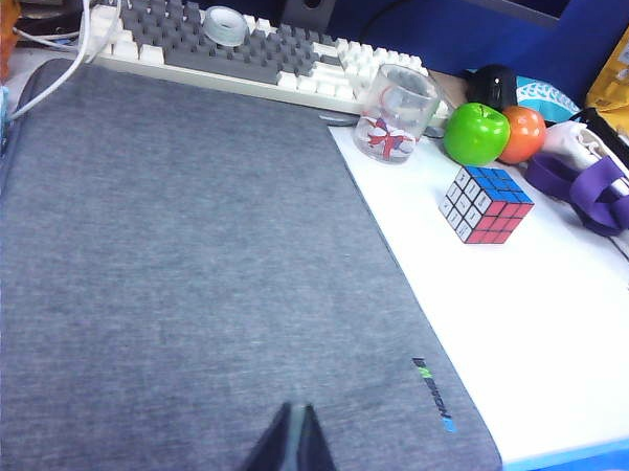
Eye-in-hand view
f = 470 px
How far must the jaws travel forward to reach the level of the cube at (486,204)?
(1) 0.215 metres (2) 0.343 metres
2
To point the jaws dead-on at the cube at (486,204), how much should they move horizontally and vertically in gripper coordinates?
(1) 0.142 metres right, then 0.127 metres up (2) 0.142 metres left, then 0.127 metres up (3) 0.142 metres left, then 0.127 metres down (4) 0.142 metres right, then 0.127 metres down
4
